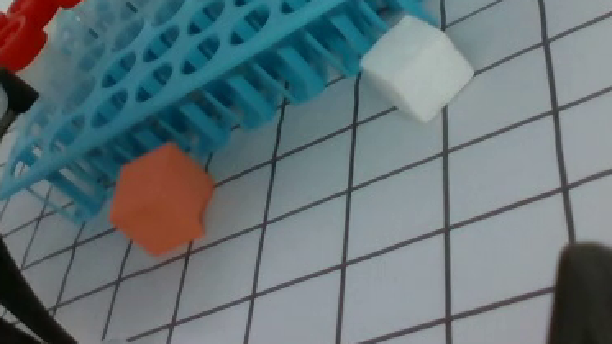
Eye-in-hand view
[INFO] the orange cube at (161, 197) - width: 2.0 inches
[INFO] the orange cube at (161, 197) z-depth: 17.4 inches
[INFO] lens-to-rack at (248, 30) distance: 18.5 inches
